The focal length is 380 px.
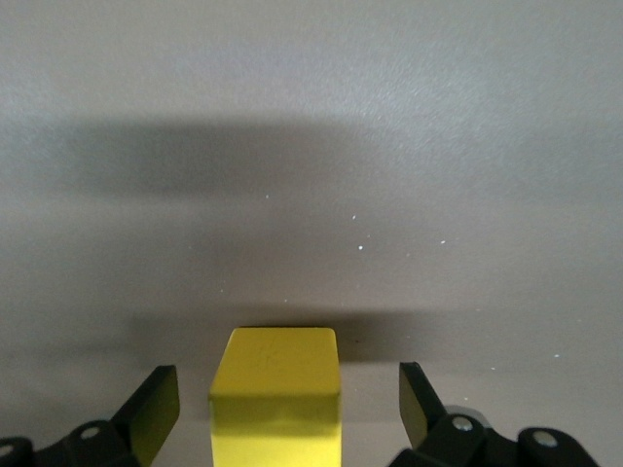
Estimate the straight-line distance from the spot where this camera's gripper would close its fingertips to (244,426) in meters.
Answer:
0.034

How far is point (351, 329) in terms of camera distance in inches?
7.16

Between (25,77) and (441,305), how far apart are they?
0.674ft

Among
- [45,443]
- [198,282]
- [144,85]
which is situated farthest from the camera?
[45,443]

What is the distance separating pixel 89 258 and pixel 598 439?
27.3cm

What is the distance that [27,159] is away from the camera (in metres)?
0.161

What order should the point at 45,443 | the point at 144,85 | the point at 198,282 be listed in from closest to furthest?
the point at 144,85 < the point at 198,282 < the point at 45,443

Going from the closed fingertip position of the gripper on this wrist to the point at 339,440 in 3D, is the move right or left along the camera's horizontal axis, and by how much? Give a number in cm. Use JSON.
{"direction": "right", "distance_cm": 2.0}

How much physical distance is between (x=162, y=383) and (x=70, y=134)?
11.1 cm

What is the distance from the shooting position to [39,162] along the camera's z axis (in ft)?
0.530

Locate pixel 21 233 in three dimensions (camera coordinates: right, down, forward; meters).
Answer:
(-0.133, 0.000, 0.169)

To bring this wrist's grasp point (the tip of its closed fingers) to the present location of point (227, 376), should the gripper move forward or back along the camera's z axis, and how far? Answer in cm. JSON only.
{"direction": "back", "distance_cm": 2.0}

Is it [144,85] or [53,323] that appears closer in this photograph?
[144,85]

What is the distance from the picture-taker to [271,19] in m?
0.148

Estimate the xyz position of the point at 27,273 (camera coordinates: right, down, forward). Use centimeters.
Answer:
(-13.3, 1.8, 17.4)

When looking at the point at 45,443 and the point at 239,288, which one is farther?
the point at 45,443

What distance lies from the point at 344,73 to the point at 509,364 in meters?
0.159

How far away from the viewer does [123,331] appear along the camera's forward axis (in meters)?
0.181

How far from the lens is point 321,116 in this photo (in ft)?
0.516

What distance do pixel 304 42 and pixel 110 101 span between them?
84 millimetres

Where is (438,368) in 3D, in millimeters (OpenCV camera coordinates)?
(62, 66, 187)

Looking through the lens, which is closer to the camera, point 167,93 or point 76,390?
point 167,93

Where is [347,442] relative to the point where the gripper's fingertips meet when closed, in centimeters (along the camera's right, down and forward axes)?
(2.8, 5.0, 3.4)

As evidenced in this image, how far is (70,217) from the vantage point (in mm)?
167

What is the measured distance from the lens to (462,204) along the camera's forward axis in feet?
0.547

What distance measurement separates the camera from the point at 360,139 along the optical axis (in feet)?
0.524
